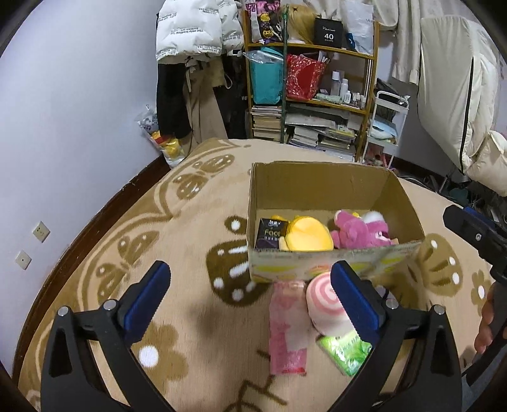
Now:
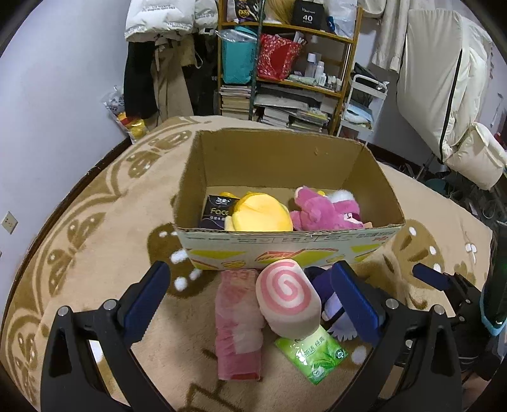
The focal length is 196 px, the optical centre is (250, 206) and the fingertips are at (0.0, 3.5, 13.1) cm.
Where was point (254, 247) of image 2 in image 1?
[307, 262]
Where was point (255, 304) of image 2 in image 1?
[304, 309]
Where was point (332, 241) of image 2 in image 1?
[367, 256]
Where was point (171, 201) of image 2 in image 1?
[225, 223]
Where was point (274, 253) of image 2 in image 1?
[321, 267]
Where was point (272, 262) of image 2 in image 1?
[318, 274]
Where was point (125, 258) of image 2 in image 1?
[184, 274]
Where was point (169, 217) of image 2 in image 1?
[224, 237]
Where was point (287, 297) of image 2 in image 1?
[333, 302]
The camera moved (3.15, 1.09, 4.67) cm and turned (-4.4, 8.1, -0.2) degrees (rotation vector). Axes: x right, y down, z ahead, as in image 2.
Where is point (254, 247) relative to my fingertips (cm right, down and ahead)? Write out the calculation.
Same point in image 1: (307, 262)
Lens distortion: too large to triangulate
Depth ~ 17.6 cm
Right of the camera = (x - centre x) * depth / focal length = (254 - 250) * 17.6 / 196 = 0.4 cm
Down from the camera = (y - centre y) * depth / focal length = (247 - 206) * 17.6 / 196 = 3.7 cm
From the fingertips = (right, down, depth) - fingertips = (0.4, 3.7, 17.6) - (0.0, 3.5, 13.1) = (0.4, 0.2, 4.5) cm
Would the fingertips close on that exact spot? no
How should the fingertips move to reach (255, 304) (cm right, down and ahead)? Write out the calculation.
Same point in image 1: (304, 309)
Lens distortion: too large to triangulate
Depth ~ 19.7 cm
Right of the camera ~ 0.6 cm
Down from the camera ~ 10.8 cm
From the fingertips = (right, down, depth) - fingertips = (0.6, 10.8, 19.7) - (0.0, 3.5, 13.1) = (0.6, 7.3, 6.6) cm
Would the fingertips close on that exact spot? no
